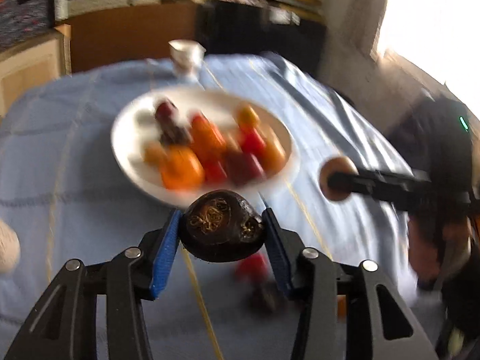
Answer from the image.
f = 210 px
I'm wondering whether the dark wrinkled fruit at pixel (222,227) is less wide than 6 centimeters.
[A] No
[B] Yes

B

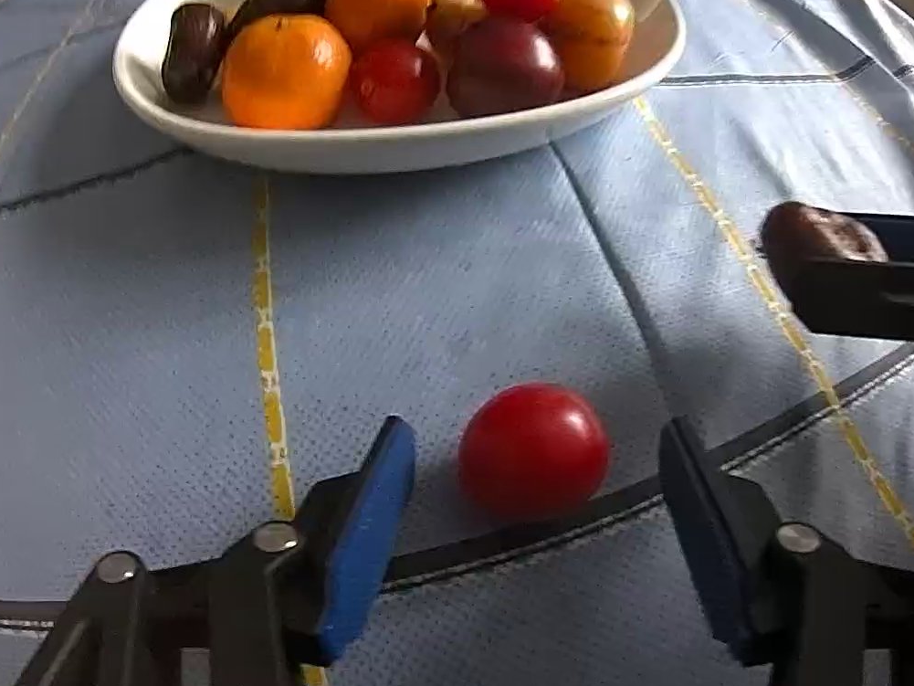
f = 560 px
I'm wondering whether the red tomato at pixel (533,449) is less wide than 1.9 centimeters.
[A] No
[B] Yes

A

